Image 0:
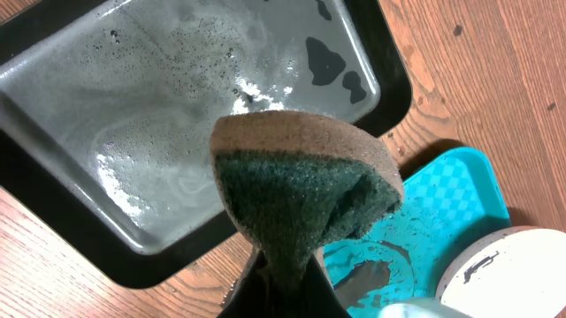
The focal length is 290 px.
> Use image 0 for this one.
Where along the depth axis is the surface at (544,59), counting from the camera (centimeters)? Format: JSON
{"answer_cm": 29.5}
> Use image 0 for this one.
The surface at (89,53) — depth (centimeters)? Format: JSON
{"answer_cm": 19.5}
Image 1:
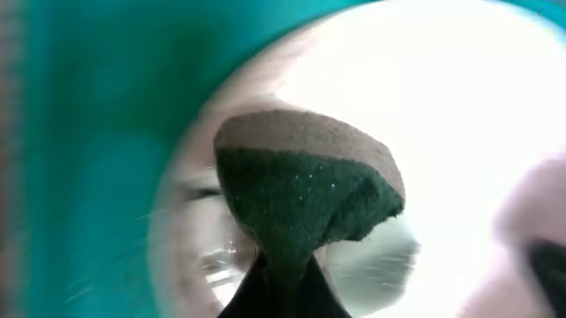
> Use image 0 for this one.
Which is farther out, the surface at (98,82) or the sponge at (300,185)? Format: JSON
{"answer": "surface at (98,82)"}
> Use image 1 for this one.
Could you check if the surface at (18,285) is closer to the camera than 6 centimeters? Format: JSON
{"answer": false}
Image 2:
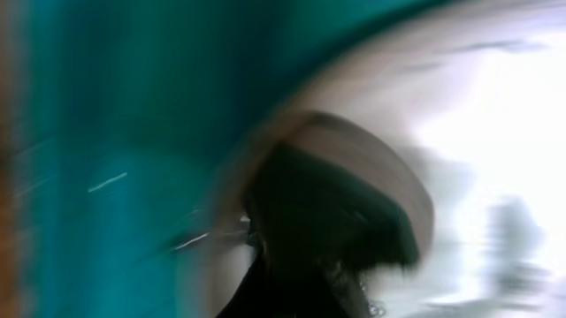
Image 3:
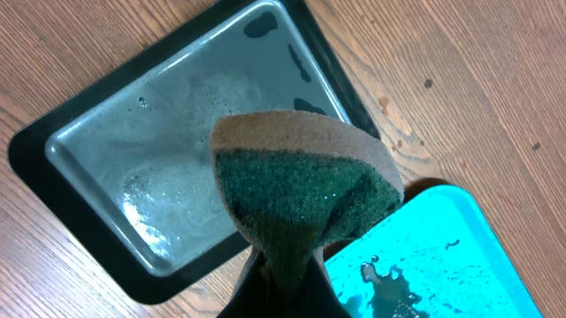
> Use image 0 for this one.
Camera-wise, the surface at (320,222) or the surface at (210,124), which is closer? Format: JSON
{"answer": "surface at (320,222)"}
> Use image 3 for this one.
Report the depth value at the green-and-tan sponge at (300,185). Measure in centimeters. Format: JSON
{"answer_cm": 7.3}
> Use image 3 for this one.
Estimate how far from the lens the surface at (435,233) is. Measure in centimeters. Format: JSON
{"answer_cm": 32.8}
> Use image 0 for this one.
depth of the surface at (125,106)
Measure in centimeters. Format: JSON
{"answer_cm": 21.0}
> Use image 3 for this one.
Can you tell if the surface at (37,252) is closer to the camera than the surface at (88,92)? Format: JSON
{"answer": false}
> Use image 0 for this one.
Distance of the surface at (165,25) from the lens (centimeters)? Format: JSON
{"answer_cm": 20.1}
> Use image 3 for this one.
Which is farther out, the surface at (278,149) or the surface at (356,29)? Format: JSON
{"answer": "surface at (356,29)"}
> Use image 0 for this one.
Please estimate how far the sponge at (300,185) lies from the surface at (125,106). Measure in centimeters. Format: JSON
{"answer_cm": 19.2}
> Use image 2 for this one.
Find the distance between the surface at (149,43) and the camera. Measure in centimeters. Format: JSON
{"answer_cm": 7.6}
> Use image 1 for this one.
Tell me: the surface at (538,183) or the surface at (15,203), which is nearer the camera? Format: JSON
{"answer": "surface at (15,203)"}
